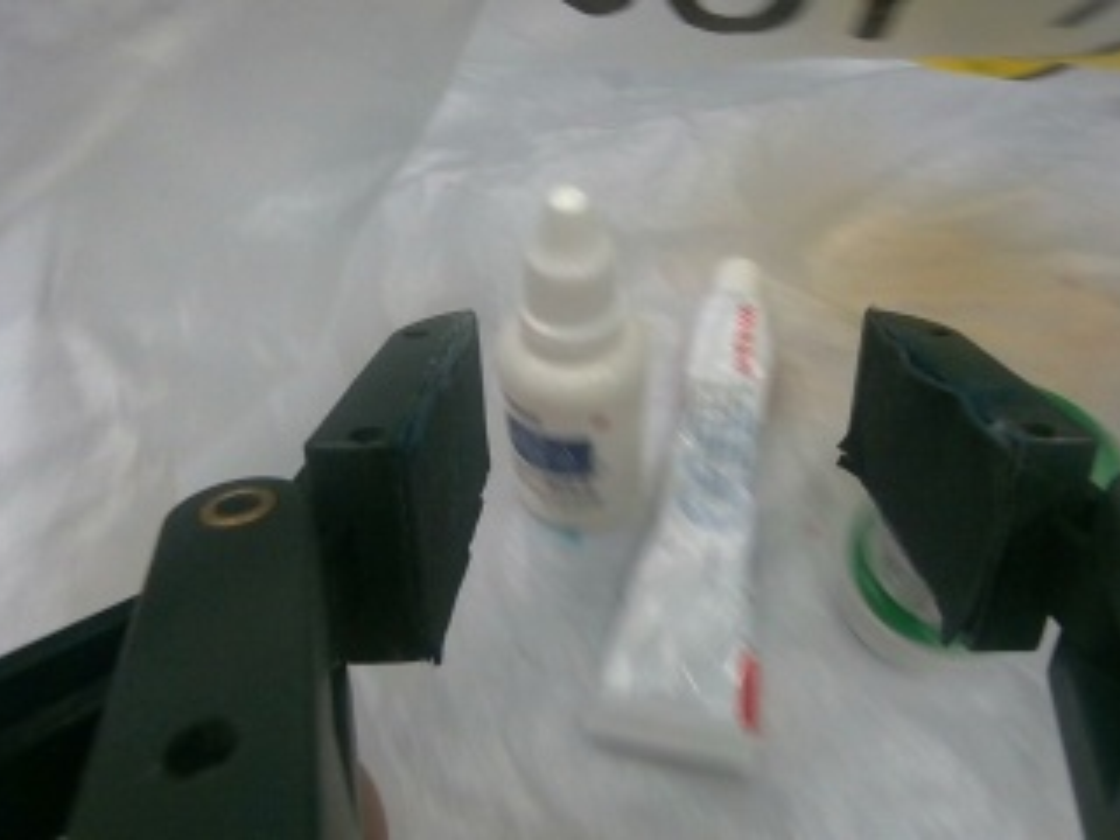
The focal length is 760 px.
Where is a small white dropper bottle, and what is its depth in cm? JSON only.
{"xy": [568, 376], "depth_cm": 13.8}
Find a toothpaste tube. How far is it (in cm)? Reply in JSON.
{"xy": [694, 526], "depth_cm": 16.9}
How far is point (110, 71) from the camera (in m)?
0.290
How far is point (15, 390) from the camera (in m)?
0.199
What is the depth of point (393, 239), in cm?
23.3
